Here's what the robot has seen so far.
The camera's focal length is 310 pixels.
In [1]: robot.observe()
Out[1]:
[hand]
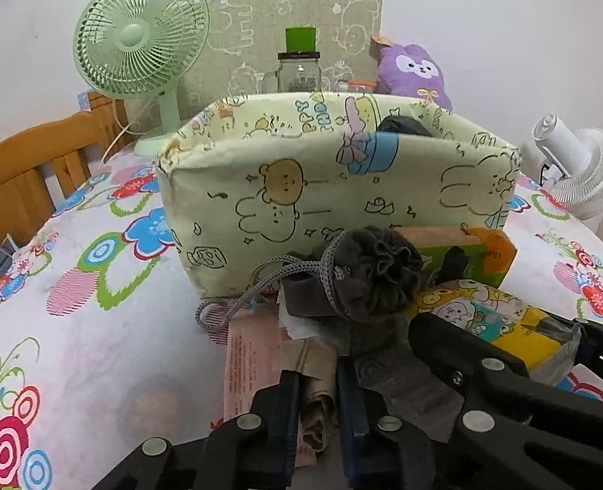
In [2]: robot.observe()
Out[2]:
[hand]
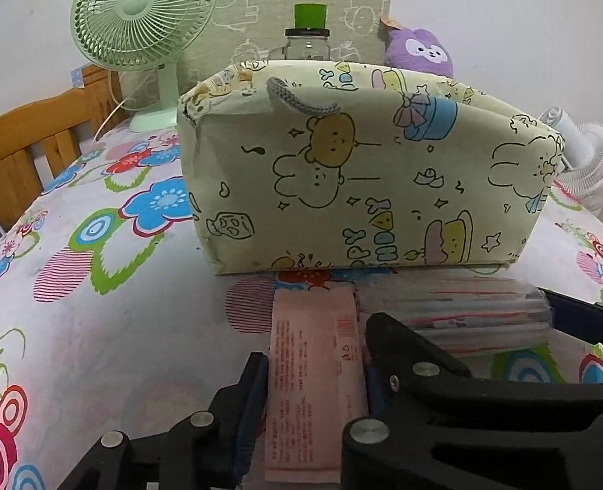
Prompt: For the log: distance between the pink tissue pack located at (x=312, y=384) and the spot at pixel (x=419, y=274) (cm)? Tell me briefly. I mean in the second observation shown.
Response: My estimate is 9.8cm.

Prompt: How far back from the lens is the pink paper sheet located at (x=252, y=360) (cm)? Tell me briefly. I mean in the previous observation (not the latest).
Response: About 14.1cm.

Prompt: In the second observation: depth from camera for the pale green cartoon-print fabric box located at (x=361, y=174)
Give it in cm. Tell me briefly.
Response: I'd estimate 12.7cm.

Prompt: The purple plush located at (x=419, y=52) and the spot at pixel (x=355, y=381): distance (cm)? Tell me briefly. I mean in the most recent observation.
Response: roughly 58.8cm

